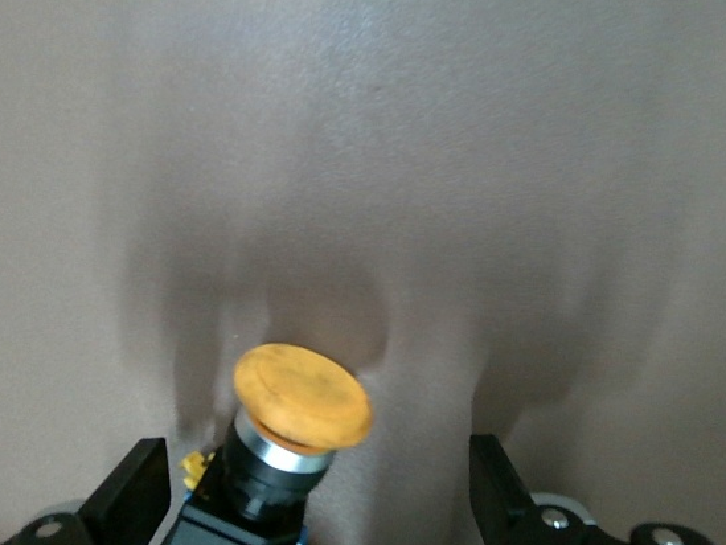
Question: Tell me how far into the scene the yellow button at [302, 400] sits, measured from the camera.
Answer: 4.9 in

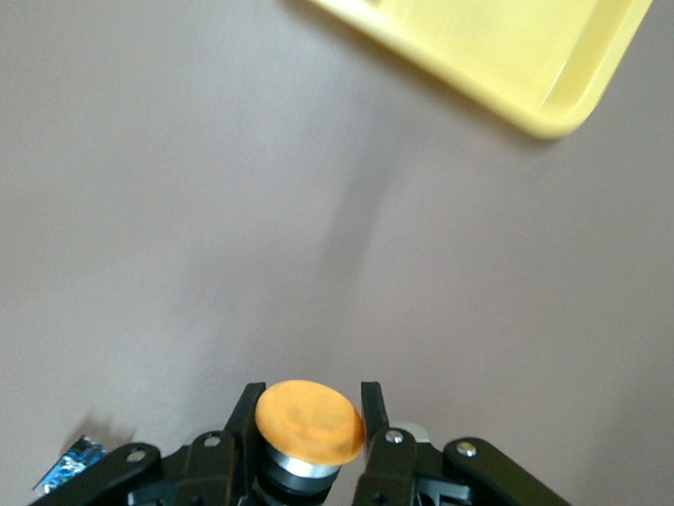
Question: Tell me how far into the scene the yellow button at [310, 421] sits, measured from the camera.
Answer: 5.1 in

